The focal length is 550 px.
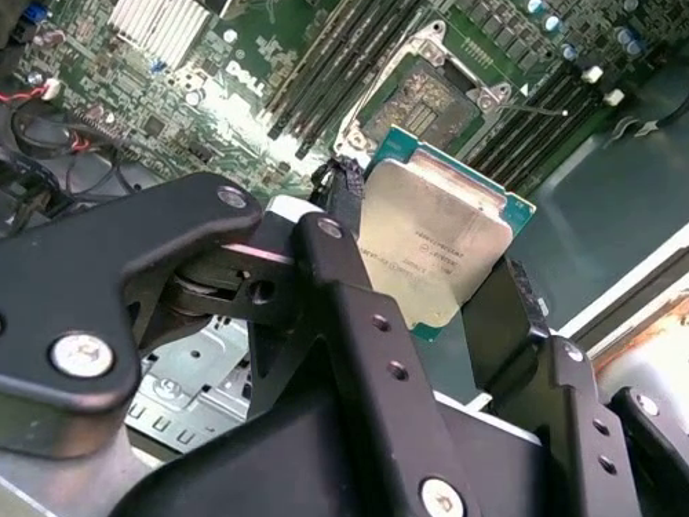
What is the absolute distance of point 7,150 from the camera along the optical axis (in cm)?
29.8

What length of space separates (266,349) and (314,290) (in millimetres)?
27

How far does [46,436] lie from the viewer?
0.063m

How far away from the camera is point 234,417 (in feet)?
1.231

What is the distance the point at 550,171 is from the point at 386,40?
5.40 inches

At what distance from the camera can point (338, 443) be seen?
2.91 inches

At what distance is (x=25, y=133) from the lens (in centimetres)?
36.6

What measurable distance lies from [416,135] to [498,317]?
23.4 centimetres

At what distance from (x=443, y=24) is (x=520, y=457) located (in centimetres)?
29.2

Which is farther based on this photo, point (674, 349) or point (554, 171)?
point (674, 349)

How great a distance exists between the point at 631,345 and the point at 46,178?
1.440 feet

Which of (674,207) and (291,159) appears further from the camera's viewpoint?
(291,159)

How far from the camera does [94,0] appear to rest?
0.334 m

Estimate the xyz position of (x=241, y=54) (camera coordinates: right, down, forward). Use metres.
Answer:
(-0.062, -0.125, 0.342)

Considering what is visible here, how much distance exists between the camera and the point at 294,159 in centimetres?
37.1

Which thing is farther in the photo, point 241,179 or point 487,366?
point 241,179

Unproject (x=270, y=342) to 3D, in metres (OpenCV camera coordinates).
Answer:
(-0.016, 0.018, 0.118)

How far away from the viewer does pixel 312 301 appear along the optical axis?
9.8 centimetres

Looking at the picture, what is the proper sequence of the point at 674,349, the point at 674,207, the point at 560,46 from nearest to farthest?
the point at 674,207, the point at 560,46, the point at 674,349

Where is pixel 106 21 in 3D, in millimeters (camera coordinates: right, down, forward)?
(-142, -142, 339)

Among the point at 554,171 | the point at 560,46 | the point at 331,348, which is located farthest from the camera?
the point at 554,171

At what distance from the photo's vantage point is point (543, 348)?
122mm

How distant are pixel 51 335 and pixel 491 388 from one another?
102mm
